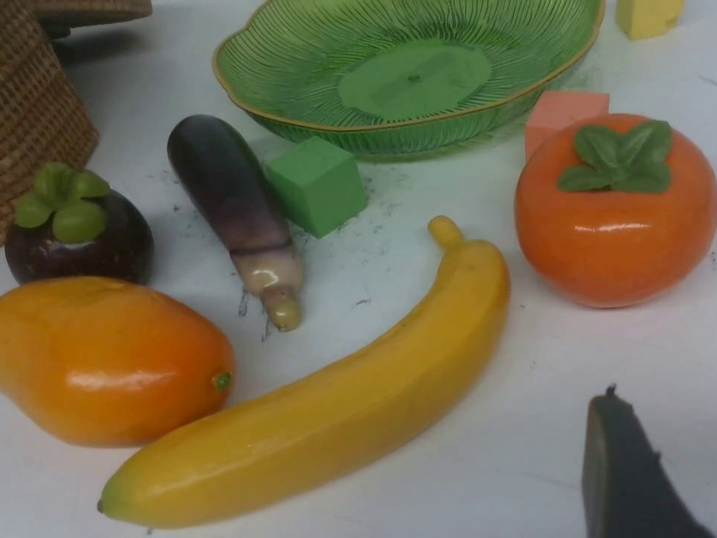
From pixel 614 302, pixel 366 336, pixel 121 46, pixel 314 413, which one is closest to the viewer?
pixel 314 413

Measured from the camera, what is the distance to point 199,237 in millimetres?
389

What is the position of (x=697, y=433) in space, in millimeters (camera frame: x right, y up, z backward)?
(122, -59, -235)

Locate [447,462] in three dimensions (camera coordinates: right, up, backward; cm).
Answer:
(3.3, -7.2, -24.9)

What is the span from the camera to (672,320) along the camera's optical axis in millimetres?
274

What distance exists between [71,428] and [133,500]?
0.141 feet

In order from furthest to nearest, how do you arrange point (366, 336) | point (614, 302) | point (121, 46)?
point (121, 46) → point (366, 336) → point (614, 302)

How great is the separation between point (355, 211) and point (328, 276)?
0.05 m

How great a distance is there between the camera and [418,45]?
1.662ft

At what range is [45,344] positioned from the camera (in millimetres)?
257

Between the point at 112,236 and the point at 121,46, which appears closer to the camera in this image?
the point at 112,236

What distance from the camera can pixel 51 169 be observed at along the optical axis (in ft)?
1.03

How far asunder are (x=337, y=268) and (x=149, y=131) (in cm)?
22.3

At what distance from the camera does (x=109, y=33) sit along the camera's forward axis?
0.66 meters

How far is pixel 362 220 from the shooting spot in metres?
0.37

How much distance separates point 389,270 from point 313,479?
127 millimetres

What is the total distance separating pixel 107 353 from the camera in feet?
0.81

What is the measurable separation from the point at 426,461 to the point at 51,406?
13.6 cm

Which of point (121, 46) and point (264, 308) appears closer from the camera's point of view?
point (264, 308)

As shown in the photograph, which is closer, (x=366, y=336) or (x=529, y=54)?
(x=366, y=336)

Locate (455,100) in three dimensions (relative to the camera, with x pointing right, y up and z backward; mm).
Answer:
(63, 110, -440)

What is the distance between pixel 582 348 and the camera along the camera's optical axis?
0.898 feet

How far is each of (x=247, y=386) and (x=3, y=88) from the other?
0.760 ft
